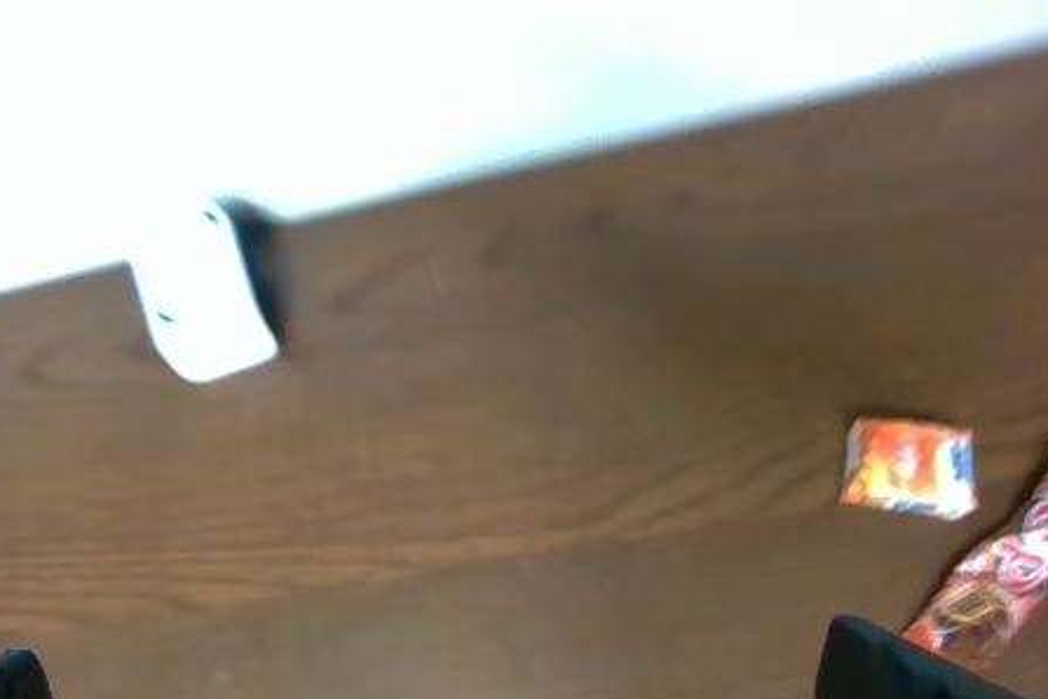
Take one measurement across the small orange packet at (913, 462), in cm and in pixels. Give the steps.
True size ≈ 6.0 cm
Opposite edges: (906, 511), (919, 421)
Size in pixels = √((919 - 906)² + (511 - 421)²) = 91 px
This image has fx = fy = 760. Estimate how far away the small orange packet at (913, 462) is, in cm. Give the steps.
Depth = focal length × true size / size in pixels = 760 × 6.0 / 91 = 50.1 cm
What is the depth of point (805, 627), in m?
0.494
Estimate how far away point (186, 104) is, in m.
0.562
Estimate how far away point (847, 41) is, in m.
0.582
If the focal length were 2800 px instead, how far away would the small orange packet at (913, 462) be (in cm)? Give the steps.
Depth = focal length × true size / size in pixels = 2800 × 6.0 / 91 = 184.6 cm
